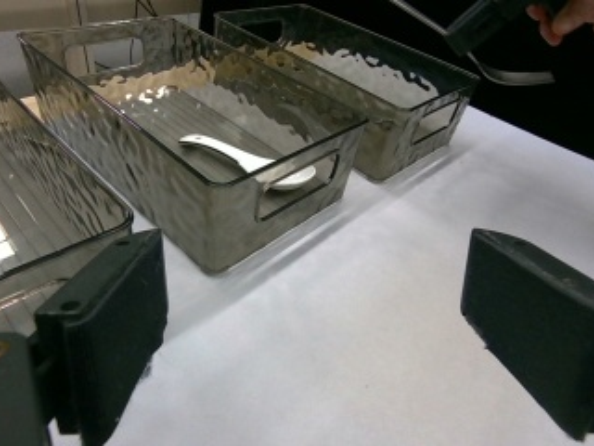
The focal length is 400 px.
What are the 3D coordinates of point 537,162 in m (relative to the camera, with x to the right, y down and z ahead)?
(0.279, -0.070, 0.474)

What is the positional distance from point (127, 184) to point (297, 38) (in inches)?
14.60

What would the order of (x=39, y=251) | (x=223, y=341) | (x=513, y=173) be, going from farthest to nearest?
(x=513, y=173) → (x=39, y=251) → (x=223, y=341)

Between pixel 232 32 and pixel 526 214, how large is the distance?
0.350 metres

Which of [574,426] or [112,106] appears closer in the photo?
[574,426]

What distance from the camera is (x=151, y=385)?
20.5 centimetres

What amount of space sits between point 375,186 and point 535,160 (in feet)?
0.753

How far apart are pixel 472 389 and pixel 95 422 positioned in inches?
9.00

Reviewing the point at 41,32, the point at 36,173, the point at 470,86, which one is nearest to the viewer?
the point at 36,173

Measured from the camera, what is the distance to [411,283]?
293 millimetres

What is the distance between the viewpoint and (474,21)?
0.331 m

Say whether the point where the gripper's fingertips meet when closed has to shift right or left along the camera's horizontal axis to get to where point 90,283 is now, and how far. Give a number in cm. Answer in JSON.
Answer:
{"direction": "left", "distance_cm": 4.1}

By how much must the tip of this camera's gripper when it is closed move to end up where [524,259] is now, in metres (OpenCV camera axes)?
(0.039, 0.000, -0.033)

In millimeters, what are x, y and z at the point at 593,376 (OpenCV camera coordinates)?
(48, 25, 67)

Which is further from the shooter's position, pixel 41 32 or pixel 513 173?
pixel 513 173

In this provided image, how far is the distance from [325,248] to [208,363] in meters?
0.125

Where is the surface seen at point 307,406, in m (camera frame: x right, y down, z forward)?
(0.005, 0.097, 0.212)

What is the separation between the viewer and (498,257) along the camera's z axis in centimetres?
8.6

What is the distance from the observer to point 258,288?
0.265 metres

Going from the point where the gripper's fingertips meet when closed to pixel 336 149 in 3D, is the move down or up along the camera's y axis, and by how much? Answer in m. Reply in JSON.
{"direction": "up", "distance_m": 0.060}

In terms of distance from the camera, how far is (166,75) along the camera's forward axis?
0.443 metres

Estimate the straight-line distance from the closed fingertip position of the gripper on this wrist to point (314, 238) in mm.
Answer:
198

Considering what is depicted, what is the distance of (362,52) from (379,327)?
370 mm

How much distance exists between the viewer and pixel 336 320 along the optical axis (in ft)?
0.843

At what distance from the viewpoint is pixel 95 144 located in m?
0.303

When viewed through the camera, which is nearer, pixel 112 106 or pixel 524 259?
pixel 524 259

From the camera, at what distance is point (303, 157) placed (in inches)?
10.22
